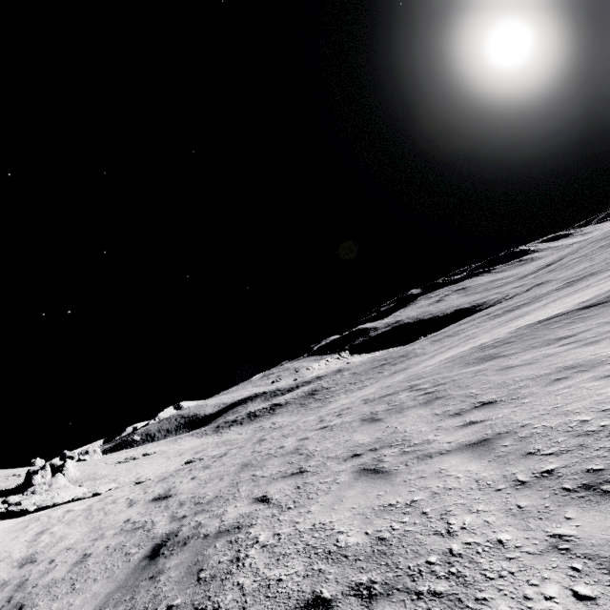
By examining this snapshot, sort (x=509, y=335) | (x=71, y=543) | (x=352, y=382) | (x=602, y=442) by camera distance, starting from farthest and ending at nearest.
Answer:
(x=352, y=382), (x=509, y=335), (x=71, y=543), (x=602, y=442)

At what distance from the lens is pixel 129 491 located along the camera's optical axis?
13555 mm

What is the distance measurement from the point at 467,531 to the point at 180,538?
5189 mm

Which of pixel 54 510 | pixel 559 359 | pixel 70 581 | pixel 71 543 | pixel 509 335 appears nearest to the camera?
pixel 70 581

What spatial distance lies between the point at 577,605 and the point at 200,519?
6325 mm

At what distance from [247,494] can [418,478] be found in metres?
4.24

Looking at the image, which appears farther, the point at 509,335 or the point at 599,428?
the point at 509,335

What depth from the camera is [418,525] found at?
2811 millimetres

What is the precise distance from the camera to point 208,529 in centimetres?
523

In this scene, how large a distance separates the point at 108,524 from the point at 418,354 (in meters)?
51.3

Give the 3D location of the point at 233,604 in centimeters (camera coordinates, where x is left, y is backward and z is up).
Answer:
(65, -277, -273)

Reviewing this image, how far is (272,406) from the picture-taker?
65.4m

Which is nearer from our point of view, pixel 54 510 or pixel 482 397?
pixel 482 397

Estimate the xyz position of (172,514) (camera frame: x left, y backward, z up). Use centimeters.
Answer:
(316, -730, -501)

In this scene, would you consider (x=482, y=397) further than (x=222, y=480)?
No

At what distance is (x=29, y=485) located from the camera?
34.1 m

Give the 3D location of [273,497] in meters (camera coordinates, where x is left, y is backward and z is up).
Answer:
(0.59, -5.67, -3.57)

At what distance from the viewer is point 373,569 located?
244cm

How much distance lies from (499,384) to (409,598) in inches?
246

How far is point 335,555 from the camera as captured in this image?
2.87 m

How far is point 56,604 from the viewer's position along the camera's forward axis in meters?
4.89

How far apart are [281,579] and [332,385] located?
6040 cm

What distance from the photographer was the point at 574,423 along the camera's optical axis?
343 centimetres
